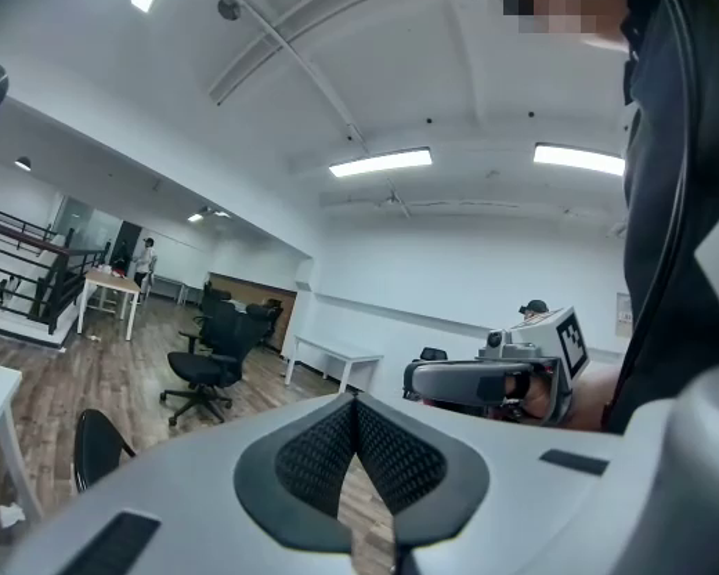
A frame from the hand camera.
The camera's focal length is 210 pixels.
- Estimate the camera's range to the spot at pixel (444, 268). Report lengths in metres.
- That's 3.00 m.
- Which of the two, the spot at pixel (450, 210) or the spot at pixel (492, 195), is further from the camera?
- That would be the spot at pixel (450, 210).
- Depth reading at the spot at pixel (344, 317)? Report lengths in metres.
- It's about 3.65 m away.
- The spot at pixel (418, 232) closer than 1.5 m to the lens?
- no
